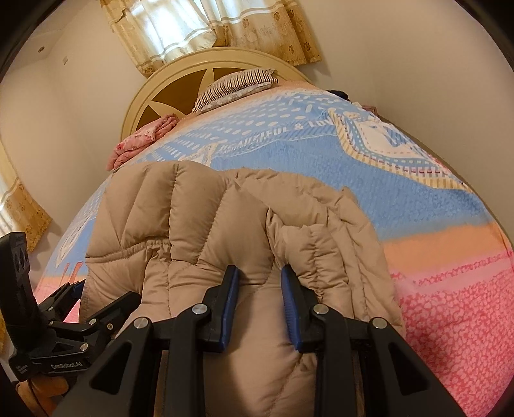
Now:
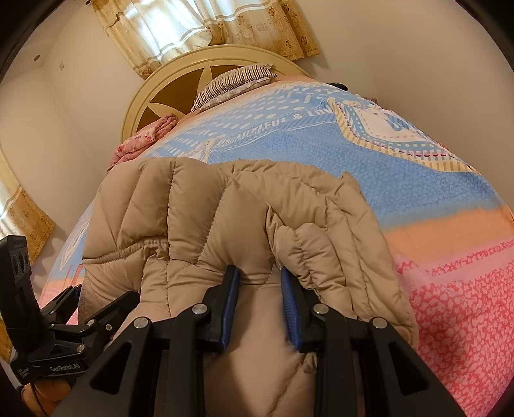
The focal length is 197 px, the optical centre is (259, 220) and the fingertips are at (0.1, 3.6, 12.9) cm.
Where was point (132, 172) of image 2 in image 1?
[137, 175]
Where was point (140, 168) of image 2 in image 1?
[144, 171]
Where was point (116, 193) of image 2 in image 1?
[121, 195]
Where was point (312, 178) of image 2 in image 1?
[313, 189]
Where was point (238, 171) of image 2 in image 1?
[241, 178]
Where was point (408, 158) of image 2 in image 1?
[403, 174]
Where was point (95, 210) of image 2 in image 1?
[101, 212]
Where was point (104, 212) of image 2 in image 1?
[110, 213]
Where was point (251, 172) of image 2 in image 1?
[255, 179]
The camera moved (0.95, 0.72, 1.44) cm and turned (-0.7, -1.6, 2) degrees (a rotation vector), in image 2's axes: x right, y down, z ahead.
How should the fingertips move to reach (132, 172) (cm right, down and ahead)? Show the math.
In image 1: (137, 175)
Lens distortion: too large to triangulate
Estimated depth: about 13.9 cm
Right of the camera: about -10.8 cm
Down from the camera: about -4.1 cm
Offset = (right, down, depth) - fingertips = (-10.8, -4.1, 13.9) - (0.1, 3.6, 12.9) = (-10.9, -7.7, 1.0) cm
Would the fingertips close on that exact spot? no
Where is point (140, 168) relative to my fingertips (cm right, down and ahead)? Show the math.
In image 1: (144, 171)
Lens distortion: too large to triangulate
Estimated depth: about 13.9 cm
Right of the camera: about -10.0 cm
Down from the camera: about -4.3 cm
Offset = (right, down, depth) - fingertips = (-10.0, -4.3, 13.9) - (0.1, 3.6, 12.9) = (-10.1, -7.9, 1.0) cm
Would the fingertips close on that exact spot? no
